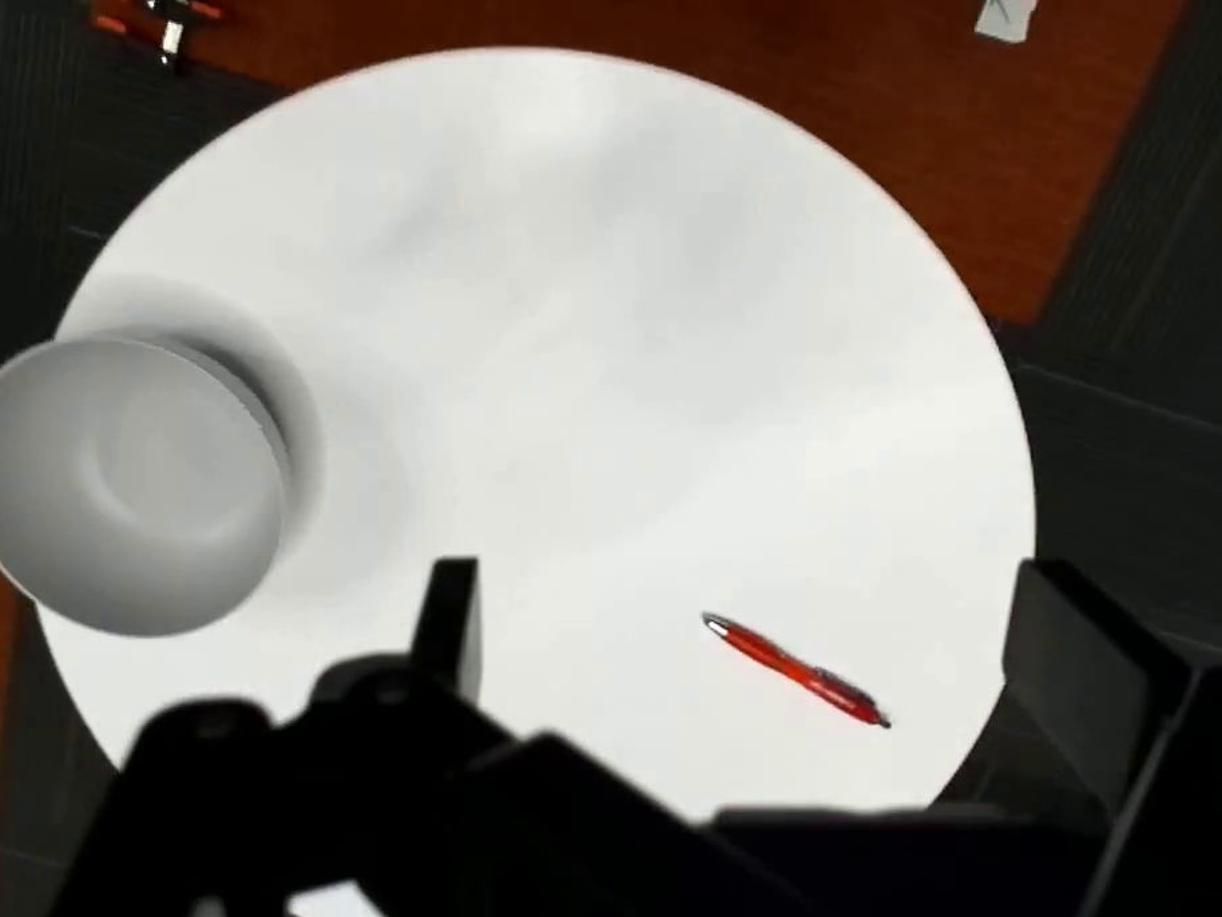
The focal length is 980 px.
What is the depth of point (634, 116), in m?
0.499
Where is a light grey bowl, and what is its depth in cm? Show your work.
Pixel: (125, 456)
Opposite edges: (123, 337), (123, 634)
Apparent span = 634 - 337 = 297 px
True span ≈ 16.2 cm
Depth = focal length × true span / apparent span = 980 × 16.2 / 297 = 53.5 cm
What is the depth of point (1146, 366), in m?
1.210
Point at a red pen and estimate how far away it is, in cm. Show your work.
Pixel: (820, 679)
Opposite edges: (704, 613), (889, 722)
Apparent span = √((889 - 704)² + (722 - 613)²) = 215 px
True span ≈ 14.0 cm
Depth = focal length × true span / apparent span = 980 × 14.0 / 215 = 63.8 cm
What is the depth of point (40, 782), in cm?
153.6
